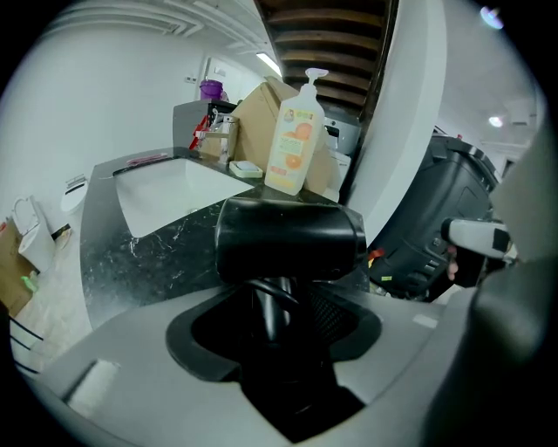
the black hair dryer located at (288, 237) depth	82 mm
measured depth of the point at (339, 180)	899 mm
the point at (187, 190) z-depth	484 mm
the point at (341, 168) vs the point at (203, 127) depth delta	334 mm
